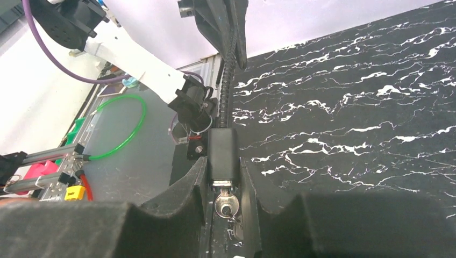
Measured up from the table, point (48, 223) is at 411 mm.
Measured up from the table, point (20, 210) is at 412 mm.
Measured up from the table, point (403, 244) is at 392 mm.
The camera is 433 mm above the table.
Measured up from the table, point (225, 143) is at 329 mm.
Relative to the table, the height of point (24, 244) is 411 mm.
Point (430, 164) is 0 mm above the table.
